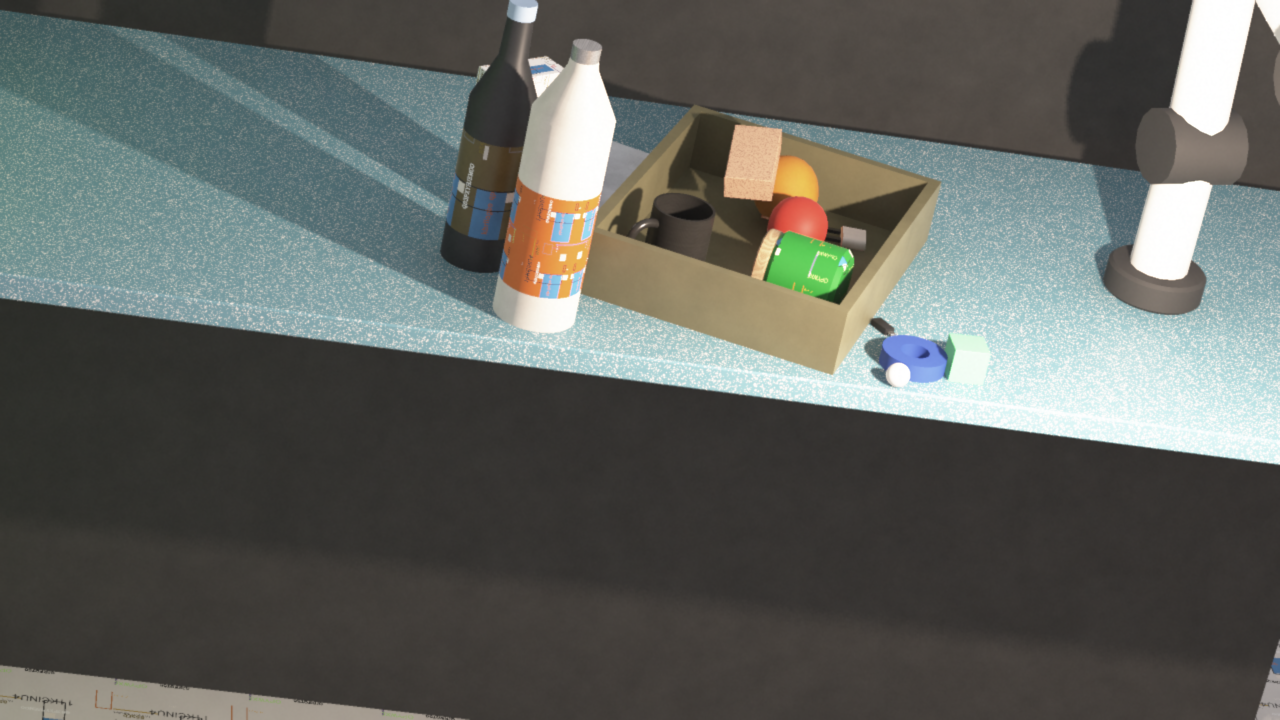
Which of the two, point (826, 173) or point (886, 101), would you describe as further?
point (886, 101)

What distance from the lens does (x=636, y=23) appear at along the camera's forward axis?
4856 mm

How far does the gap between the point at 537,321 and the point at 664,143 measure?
393 millimetres

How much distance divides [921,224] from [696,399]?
0.64 m

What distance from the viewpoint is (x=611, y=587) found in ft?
17.15

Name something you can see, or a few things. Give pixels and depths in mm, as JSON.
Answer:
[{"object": "jar", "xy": [804, 265], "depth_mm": 4332}, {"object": "ball", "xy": [897, 374], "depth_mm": 4272}]

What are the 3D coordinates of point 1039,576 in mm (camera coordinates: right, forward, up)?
(519, 5272, -281)

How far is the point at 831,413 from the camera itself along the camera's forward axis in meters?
5.13

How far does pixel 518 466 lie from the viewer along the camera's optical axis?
201.99 inches

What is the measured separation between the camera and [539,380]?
16.648 feet

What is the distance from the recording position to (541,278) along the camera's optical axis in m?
4.21

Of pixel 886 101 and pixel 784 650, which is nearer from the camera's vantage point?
pixel 886 101

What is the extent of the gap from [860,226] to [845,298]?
355mm

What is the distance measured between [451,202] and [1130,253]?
32.11 inches

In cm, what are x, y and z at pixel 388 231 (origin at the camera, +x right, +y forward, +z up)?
(-27.2, 438.5, 13.9)

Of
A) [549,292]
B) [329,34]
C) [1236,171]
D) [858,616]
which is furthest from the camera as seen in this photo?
[858,616]

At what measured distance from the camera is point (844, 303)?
426.8 cm

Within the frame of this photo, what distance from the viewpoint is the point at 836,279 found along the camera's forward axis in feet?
14.20
